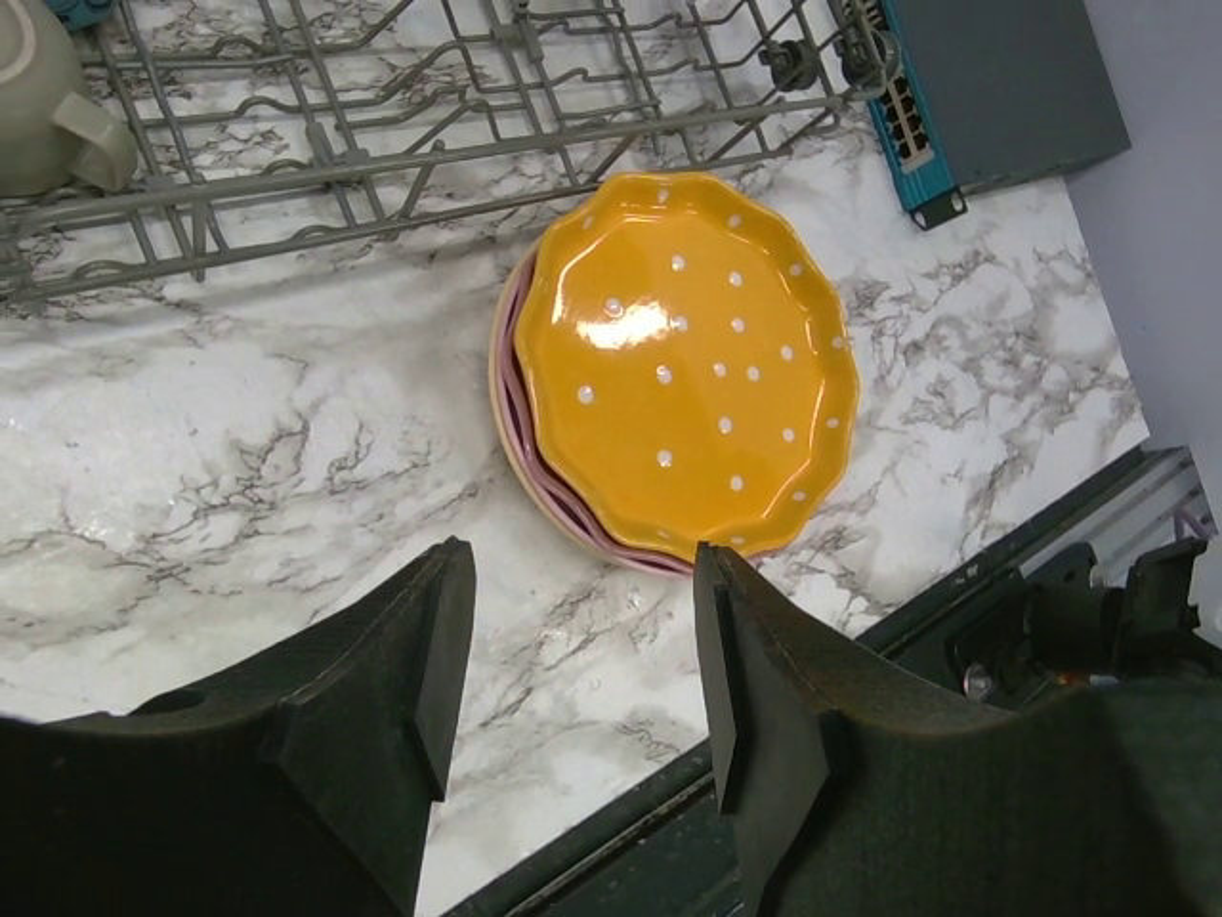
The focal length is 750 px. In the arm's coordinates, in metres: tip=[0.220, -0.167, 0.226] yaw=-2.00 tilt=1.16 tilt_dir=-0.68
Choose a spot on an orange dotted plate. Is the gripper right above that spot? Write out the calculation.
Orange dotted plate: at (684, 354)
Where the gripper would land: (364, 600)
Error right in the image ≈ 0.138 m
Error up in the image ≈ 0.122 m
Image right, in the arm's axes = (cos(yaw), sin(yaw)) = (cos(-2.00), sin(-2.00)) = (-0.416, -0.909)
Image up, in the arm's axes = (-sin(yaw), cos(yaw)) = (0.909, -0.416)
Move = error right × image right + error up × image up = 0.138 × (-0.416, -0.909) + 0.122 × (0.909, -0.416) = (0.053, -0.176) m
Goal = tip + move = (0.220, -0.167) + (0.053, -0.176) = (0.273, -0.343) m
Length of the move = √(0.053² + (-0.176)²) = 0.184 m
Lined up (within 0.02 m)? 0.184 ≥ 0.02, so no
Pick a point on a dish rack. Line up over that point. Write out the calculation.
Dish rack: at (298, 125)
Where the gripper would land: (364, 600)
Error right in the image ≈ -0.047 m
Error up in the image ≈ 0.217 m
Image right, in the arm's axes = (cos(yaw), sin(yaw)) = (cos(-2.00), sin(-2.00)) = (-0.416, -0.909)
Image up, in the arm's axes = (-sin(yaw), cos(yaw)) = (0.909, -0.416)
Move = error right × image right + error up × image up = -0.047 × (-0.416, -0.909) + 0.217 × (0.909, -0.416) = (0.217, -0.048) m
Goal = tip + move = (0.220, -0.167) + (0.217, -0.048) = (0.437, -0.215) m
Length of the move = √(0.217² + (-0.048)²) = 0.222 m
Lined up already (within 0.02 m)? 0.222 ≥ 0.02, so no
